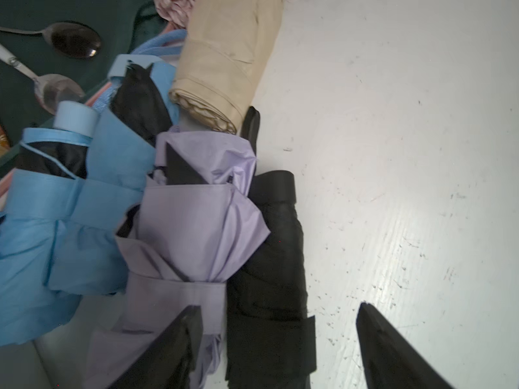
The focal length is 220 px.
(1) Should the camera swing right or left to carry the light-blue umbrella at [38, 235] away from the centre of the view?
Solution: Right.
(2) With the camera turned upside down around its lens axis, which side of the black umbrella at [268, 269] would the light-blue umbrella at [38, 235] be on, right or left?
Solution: Right.
